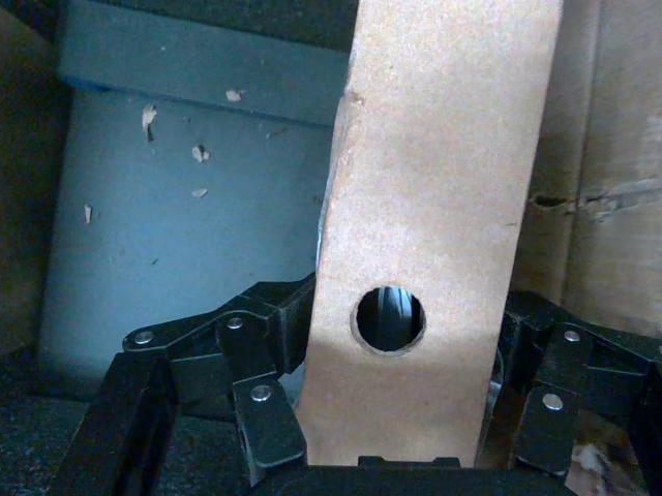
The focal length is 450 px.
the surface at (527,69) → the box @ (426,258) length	54 mm
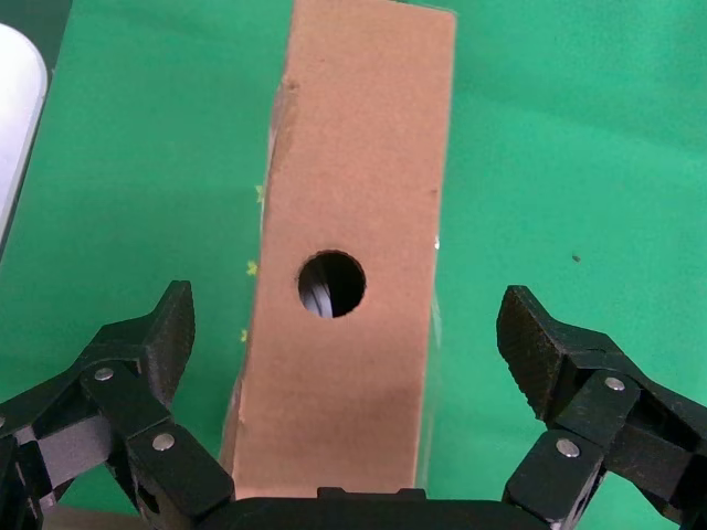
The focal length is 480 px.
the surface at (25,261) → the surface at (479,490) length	379 mm
